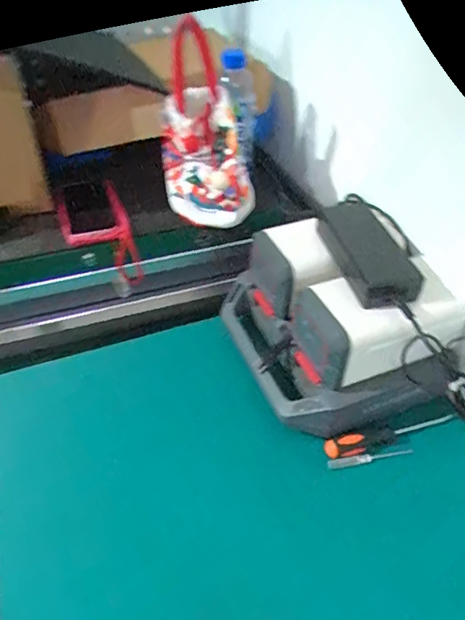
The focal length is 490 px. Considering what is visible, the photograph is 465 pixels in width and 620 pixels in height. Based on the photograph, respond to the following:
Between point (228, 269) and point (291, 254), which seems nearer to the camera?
point (291, 254)

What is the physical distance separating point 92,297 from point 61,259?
82 millimetres

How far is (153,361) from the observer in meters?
0.77

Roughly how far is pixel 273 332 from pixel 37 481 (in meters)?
0.41

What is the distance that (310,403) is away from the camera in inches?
23.73

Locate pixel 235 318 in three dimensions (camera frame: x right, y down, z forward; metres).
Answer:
(0.004, 0.013, 0.754)

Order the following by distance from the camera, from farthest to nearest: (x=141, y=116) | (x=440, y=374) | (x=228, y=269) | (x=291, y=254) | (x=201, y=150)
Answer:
(x=141, y=116)
(x=228, y=269)
(x=201, y=150)
(x=291, y=254)
(x=440, y=374)

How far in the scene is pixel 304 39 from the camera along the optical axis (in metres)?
0.92

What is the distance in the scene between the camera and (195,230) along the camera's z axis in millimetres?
746

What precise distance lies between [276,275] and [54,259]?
1.091ft

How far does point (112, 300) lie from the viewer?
0.80 metres

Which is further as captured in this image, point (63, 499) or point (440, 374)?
point (63, 499)

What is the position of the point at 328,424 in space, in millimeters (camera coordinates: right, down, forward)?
(122, 144, 612)

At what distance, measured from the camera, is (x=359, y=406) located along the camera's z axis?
1.993 ft

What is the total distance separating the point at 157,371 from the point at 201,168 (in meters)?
0.32

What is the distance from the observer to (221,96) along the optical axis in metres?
0.73

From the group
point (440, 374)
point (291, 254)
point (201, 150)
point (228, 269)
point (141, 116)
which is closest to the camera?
point (440, 374)

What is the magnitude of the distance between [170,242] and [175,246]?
1.0 cm

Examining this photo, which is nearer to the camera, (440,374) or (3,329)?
(440,374)

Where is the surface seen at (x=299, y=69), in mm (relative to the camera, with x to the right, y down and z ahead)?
(131, -470, 957)

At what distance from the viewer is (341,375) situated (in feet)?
1.88

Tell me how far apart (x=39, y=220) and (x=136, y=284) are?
18.0 cm

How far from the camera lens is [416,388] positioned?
60.7 cm
